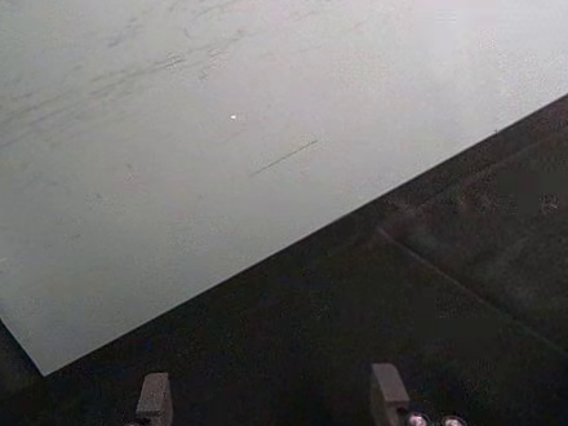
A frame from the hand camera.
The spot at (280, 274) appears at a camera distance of 42 cm.
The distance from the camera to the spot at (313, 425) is 30 cm.
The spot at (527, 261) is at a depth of 35 cm.
